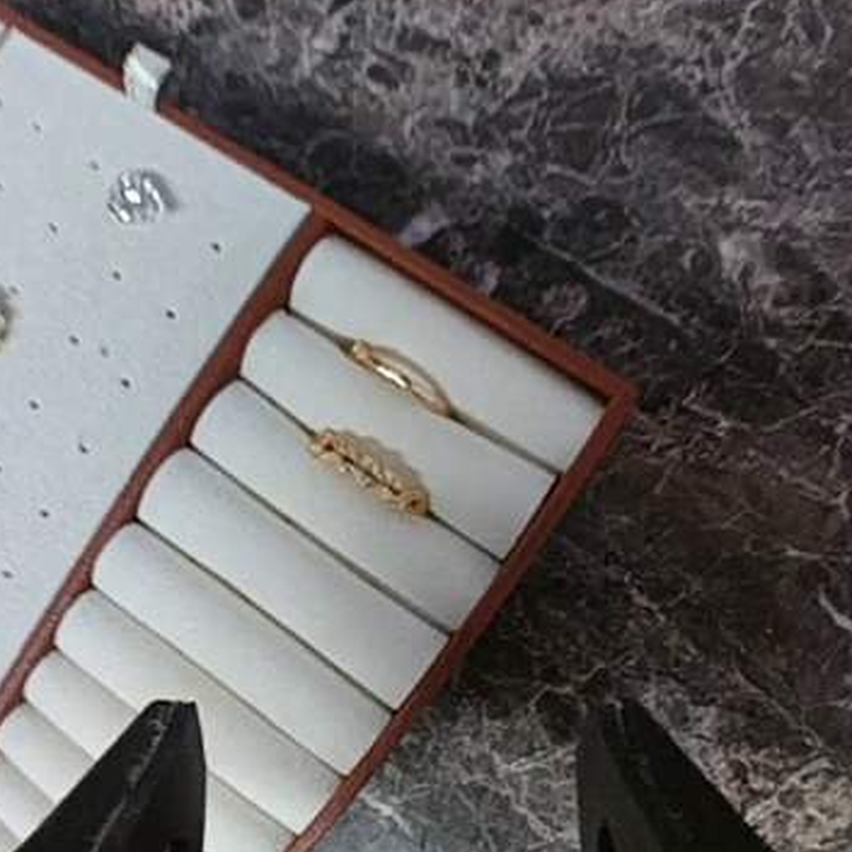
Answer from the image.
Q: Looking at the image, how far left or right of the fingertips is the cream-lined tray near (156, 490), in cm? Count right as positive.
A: -4.1
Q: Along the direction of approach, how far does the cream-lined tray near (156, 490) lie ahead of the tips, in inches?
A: 1.9
